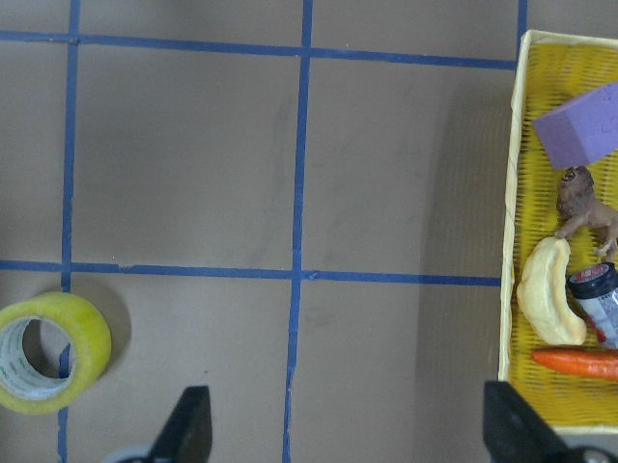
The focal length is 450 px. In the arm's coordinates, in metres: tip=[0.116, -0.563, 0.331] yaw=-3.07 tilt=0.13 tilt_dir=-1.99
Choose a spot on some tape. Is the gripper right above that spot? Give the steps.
Tape: pixel (31, 393)
Going straight down, the gripper lands at: (306, 289)
Error right in the image ≈ -0.277 m
Error up in the image ≈ -0.091 m
Image right, in the arm's axes = (cos(yaw), sin(yaw)) = (cos(-3.07), sin(-3.07)) = (-0.997, -0.072)
Image up, in the arm's axes = (-sin(yaw), cos(yaw)) = (0.072, -0.997)
Move = error right × image right + error up × image up = -0.277 × (-0.997, -0.072) + (-0.091) × (0.072, -0.997) = (0.270, 0.111) m
New position = tip + move = (0.116, -0.563) + (0.270, 0.111) = (0.386, -0.452) m
Length of the move = √(0.270² + 0.111²) = 0.292 m
Lined up (within 0.02 m)? 0.292 ≥ 0.02, so no
